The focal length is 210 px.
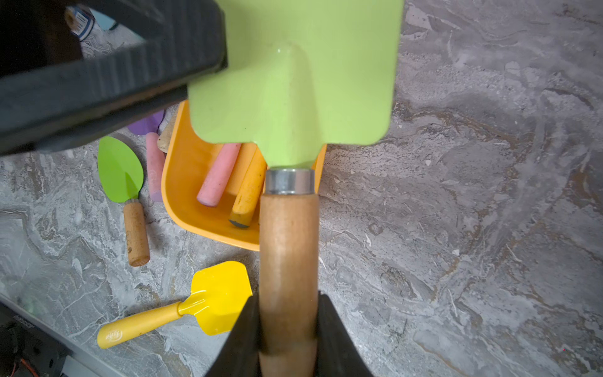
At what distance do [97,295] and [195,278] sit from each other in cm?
17.5

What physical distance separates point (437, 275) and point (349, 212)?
0.102 meters

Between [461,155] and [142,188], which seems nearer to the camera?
[461,155]

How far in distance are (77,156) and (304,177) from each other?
0.457 meters

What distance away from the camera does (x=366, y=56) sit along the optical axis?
7.5 centimetres

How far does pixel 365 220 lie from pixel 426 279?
0.078 meters

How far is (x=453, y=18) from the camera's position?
0.239 meters

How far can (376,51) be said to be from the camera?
0.075 metres

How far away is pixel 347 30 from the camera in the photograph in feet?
0.240

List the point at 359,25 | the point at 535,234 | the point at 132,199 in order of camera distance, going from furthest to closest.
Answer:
the point at 132,199 > the point at 535,234 > the point at 359,25

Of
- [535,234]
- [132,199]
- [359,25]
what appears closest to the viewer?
[359,25]

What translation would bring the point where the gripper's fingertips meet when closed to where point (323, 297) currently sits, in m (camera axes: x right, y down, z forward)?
(0.014, -0.006, -0.006)

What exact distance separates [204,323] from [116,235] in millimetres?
188

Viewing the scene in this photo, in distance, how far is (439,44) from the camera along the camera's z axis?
0.239 m

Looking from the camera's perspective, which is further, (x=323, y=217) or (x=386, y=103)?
(x=323, y=217)

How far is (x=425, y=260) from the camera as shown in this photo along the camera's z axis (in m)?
0.213

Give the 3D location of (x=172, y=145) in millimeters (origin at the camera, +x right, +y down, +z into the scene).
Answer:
(-124, -40, 224)

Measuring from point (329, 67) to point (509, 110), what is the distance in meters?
0.252

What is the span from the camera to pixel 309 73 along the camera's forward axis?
0.078 meters

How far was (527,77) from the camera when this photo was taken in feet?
0.701

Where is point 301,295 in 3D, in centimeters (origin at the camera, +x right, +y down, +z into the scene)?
(0.4, 3.6, 7.5)

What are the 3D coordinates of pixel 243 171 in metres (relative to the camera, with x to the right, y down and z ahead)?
(-0.060, -0.018, 0.274)

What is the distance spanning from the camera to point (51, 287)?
330mm

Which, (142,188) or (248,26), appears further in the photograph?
(142,188)

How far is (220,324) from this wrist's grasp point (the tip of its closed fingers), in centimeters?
19.7

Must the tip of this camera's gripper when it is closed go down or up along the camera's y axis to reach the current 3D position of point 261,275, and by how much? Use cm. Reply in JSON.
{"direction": "up", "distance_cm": 1.9}

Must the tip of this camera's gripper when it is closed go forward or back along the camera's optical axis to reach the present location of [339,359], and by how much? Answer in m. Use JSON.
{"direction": "back", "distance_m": 0.036}
